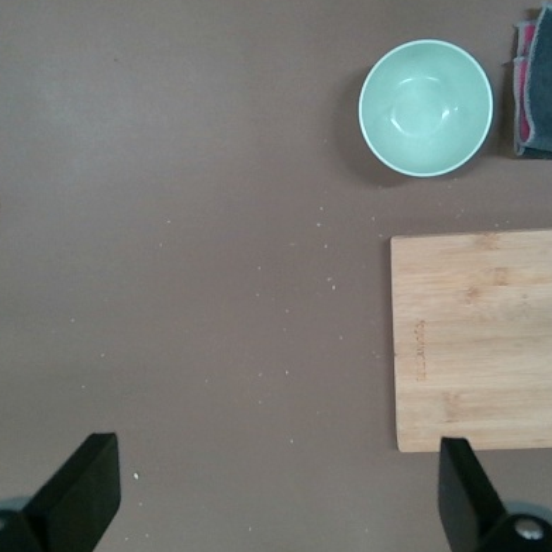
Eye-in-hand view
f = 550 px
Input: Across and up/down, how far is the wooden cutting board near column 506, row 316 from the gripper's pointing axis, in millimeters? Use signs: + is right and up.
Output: (206, -53)
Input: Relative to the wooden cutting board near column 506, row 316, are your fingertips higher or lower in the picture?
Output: lower
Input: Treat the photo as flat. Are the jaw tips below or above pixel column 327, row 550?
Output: above
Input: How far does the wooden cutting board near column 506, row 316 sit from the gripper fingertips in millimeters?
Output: 447
